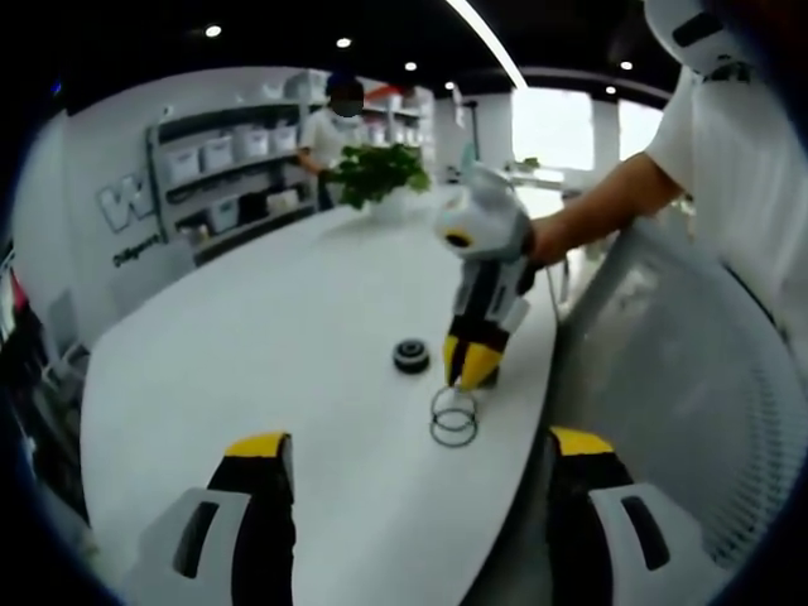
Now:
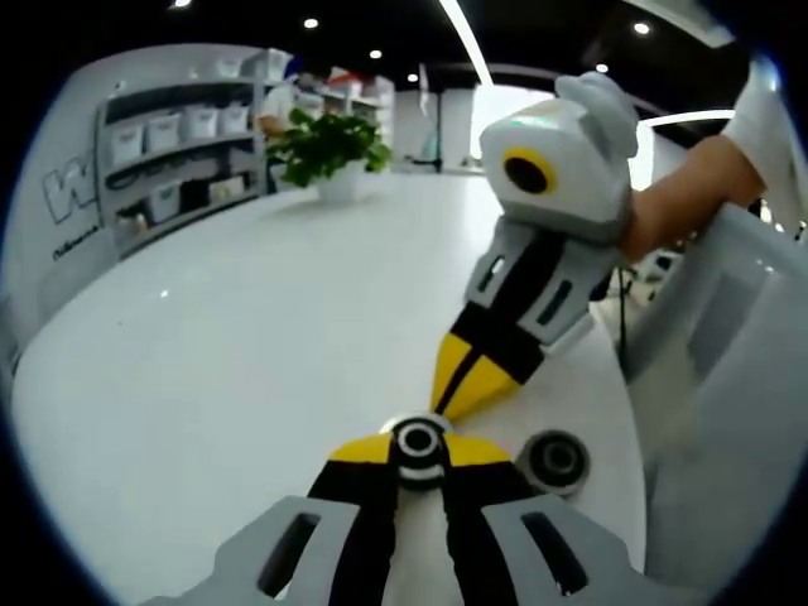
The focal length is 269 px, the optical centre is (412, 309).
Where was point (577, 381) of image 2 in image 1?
[517, 339]
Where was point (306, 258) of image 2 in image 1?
[366, 268]
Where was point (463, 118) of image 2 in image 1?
[503, 123]
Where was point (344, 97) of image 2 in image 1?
[385, 110]
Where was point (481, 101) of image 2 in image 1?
[518, 105]
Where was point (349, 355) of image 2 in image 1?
[392, 321]
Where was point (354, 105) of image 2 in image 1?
[396, 116]
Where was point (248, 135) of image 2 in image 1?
[298, 152]
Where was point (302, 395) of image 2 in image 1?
[366, 339]
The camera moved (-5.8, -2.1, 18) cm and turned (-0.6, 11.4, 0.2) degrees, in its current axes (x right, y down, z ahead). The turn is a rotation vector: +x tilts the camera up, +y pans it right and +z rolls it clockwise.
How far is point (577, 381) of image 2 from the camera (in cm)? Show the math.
In image 1: (517, 339)
Lens distortion: too large to triangulate
Depth ≈ 17.4 cm
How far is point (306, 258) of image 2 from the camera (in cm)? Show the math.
In image 1: (366, 268)
Lens distortion: small
With the camera's turn undone = (366, 268) rotated by (0.6, -11.4, -0.2) degrees = (308, 263)
Disparity in y = 263 − 258 = 5 px, too small to triangulate
Depth ≈ 36.8 cm
